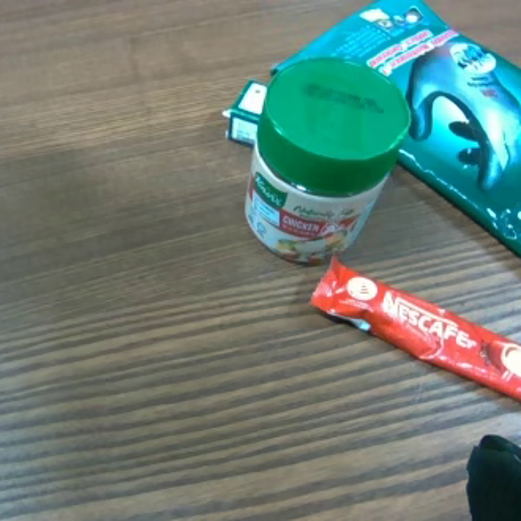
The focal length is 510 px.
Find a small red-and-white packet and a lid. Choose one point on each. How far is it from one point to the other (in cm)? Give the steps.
Small red-and-white packet: pixel (436, 337), depth: about 25.2 cm
Lid: pixel (335, 120), depth: about 22.3 cm
Offset across the image: about 11.3 cm
Depth offset = 25.2 - 22.3 = 2.9 cm
Distance = sqrt(offset across the image^2 + depth offset^2) = sqrt(11.3^2 + 2.9^2) = 11.7 cm
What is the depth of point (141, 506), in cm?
22.1
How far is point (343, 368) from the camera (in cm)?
25.4
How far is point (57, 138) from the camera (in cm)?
32.4
